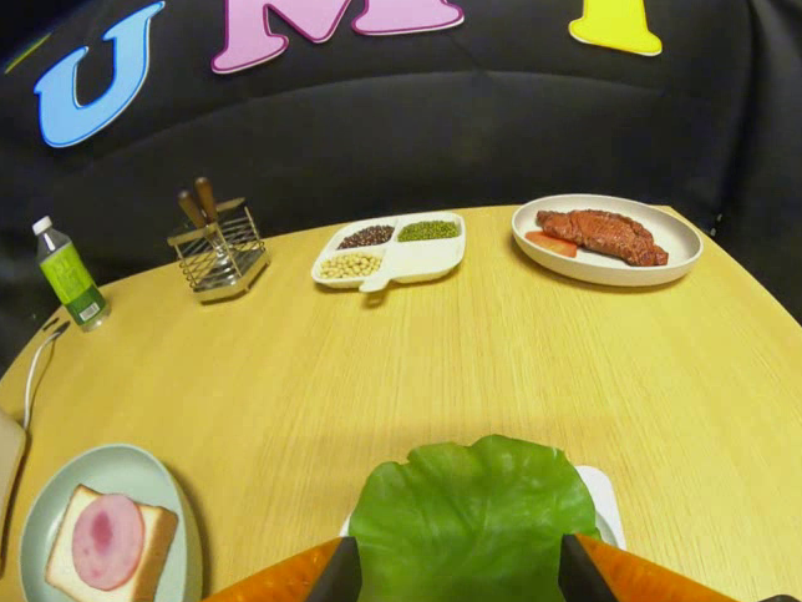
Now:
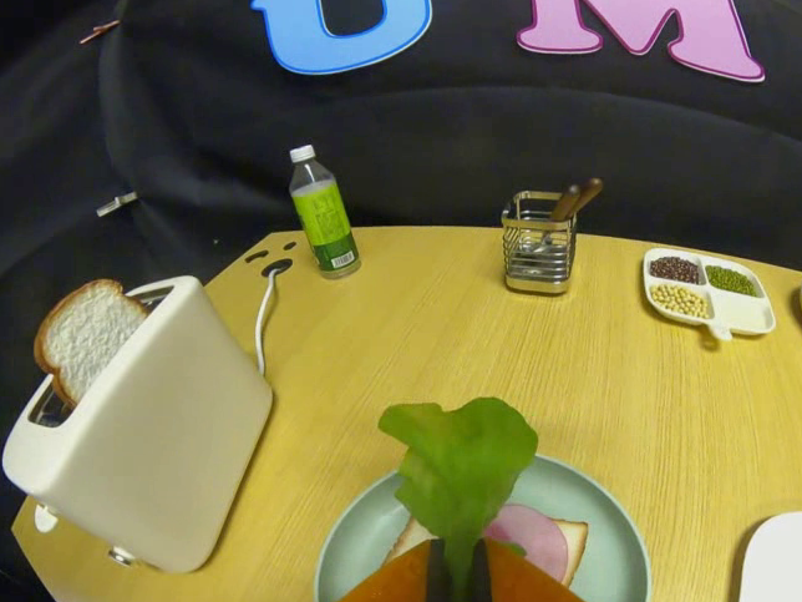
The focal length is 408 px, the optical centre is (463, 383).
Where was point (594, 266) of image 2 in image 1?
[289, 258]
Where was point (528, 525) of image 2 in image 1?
[113, 511]
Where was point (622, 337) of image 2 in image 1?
[279, 319]
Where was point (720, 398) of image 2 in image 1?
[363, 355]
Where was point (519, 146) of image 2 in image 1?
[225, 164]
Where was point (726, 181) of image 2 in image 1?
[434, 136]
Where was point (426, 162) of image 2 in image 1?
[158, 201]
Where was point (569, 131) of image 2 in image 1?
[264, 136]
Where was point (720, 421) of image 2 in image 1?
[353, 381]
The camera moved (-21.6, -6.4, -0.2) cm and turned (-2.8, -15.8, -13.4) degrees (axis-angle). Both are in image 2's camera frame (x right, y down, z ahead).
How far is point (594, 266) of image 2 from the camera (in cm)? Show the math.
In image 1: (289, 258)
Lens distortion: too large to triangulate
Depth by eye ≈ 51.4 cm
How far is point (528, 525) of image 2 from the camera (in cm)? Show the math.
In image 1: (113, 511)
Lens distortion: too large to triangulate
Depth by eye ≈ 23.1 cm
